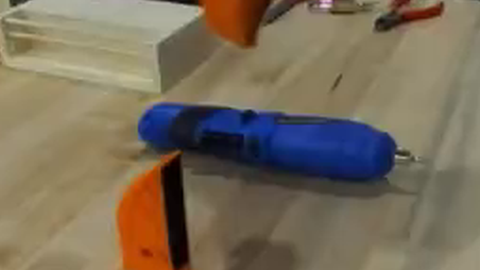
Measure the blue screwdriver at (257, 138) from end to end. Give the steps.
Physical size ≈ 22.6 cm
Endpoints: (138, 124), (416, 158)
Size in the image = √((416 − 138)² + (158 − 124)²) = 280 px
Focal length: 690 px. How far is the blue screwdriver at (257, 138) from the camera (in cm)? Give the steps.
Distance = focal length × physical size ÷ size in the image = 690 × 22.6 ÷ 280 = 55.7 cm
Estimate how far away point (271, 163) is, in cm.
53.1
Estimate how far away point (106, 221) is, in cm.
48.1
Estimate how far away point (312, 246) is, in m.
0.465
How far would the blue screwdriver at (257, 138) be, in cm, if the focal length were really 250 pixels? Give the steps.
Distance = focal length × physical size ÷ size in the image = 250 × 22.6 ÷ 280 = 20.2 cm
